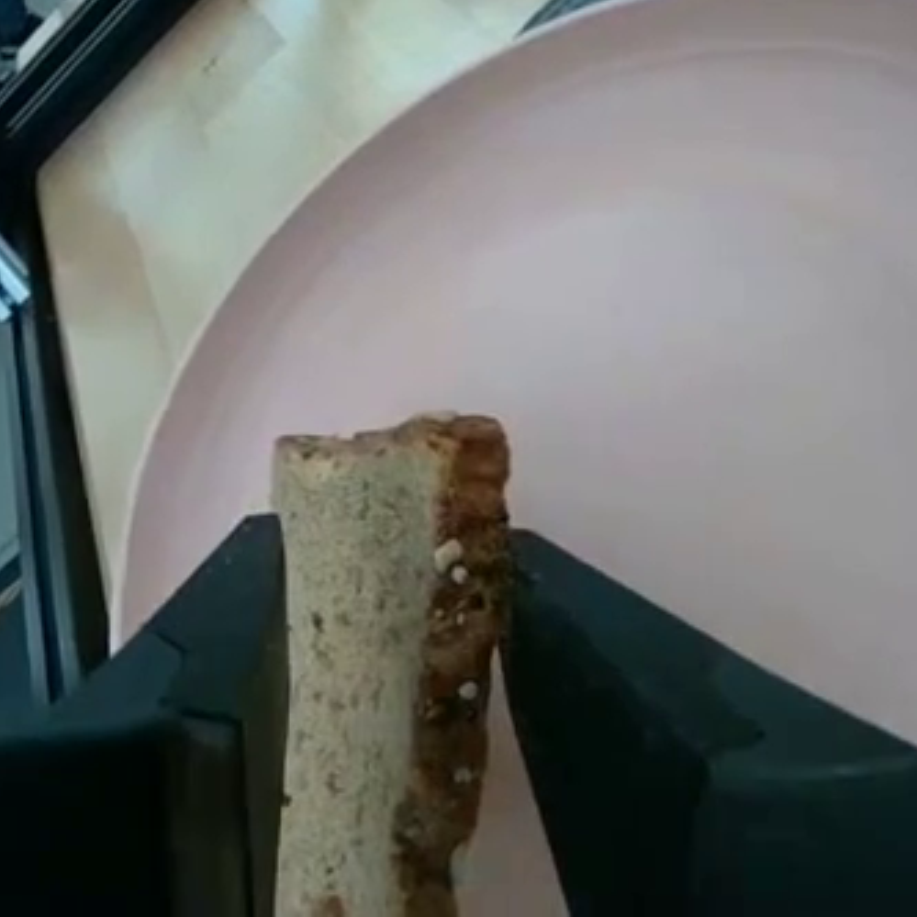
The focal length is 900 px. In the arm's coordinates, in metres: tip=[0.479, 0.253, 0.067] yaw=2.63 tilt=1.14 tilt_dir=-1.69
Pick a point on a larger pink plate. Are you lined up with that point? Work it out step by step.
Larger pink plate: pixel (788, 340)
Where the gripper would land if it went straight down: (428, 569)
Offset right in the picture ~ 0.041 m
Offset up in the picture ~ 0.050 m
Picture right, in the arm's axes = (cos(yaw), sin(yaw)) = (cos(2.63), sin(2.63)) = (-0.872, 0.490)
Picture up, in the arm's axes = (-sin(yaw), cos(yaw)) = (-0.490, -0.872)
Move = offset right * picture right + offset up * picture up = 0.041 * (-0.872, 0.490) + 0.050 * (-0.490, -0.872) = (-0.060, -0.024) m
New position = tip + move = (0.479, 0.253) + (-0.060, -0.024) = (0.419, 0.229) m
Distance to move = sqrt((-0.060)**2 + (-0.024)**2) = 0.065 m
Lined up (within 0.02 m)? 0.065 >= 0.02, so no
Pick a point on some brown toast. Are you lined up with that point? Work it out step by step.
Brown toast: pixel (389, 645)
Where the gripper would land if it went straight down: (428, 569)
Offset right in the picture ~ 0.000 m
Offset up in the picture ~ -0.013 m
Picture right, in the arm's axes = (cos(yaw), sin(yaw)) = (cos(2.63), sin(2.63)) = (-0.872, 0.490)
Picture up, in the arm's axes = (-sin(yaw), cos(yaw)) = (-0.490, -0.872)
Move = offset right * picture right + offset up * picture up = 0.000 * (-0.872, 0.490) + (-0.013) * (-0.490, -0.872) = (0.006, 0.011) m
New position = tip + move = (0.479, 0.253) + (0.006, 0.011) = (0.485, 0.264) m
Distance to move = sqrt(0.006**2 + 0.011**2) = 0.013 m
Lined up (within 0.02 m)? 0.013 < 0.02, so yes
